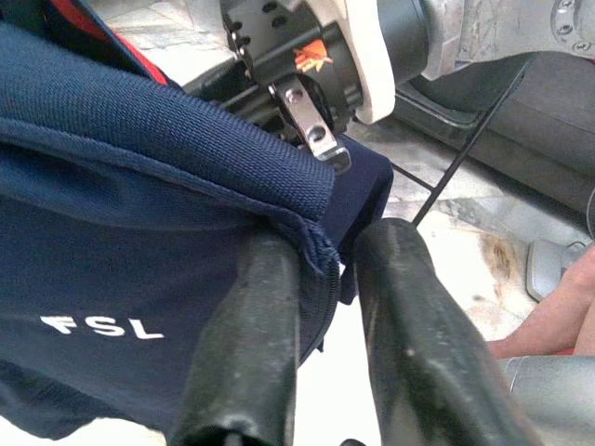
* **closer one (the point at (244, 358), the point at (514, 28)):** point at (244, 358)
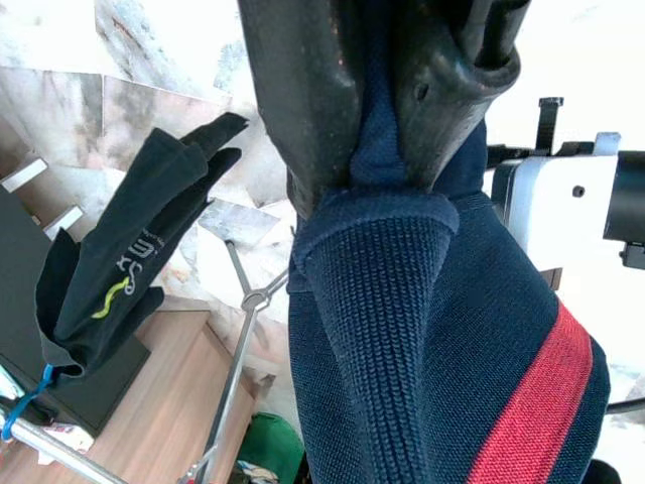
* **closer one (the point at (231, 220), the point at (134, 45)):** point at (134, 45)
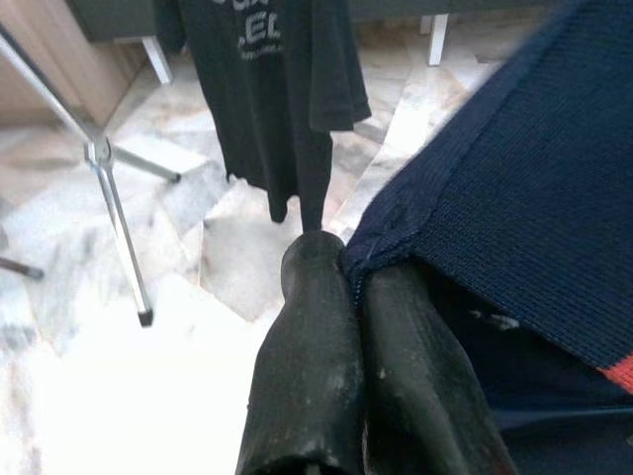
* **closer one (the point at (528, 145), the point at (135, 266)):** point at (528, 145)
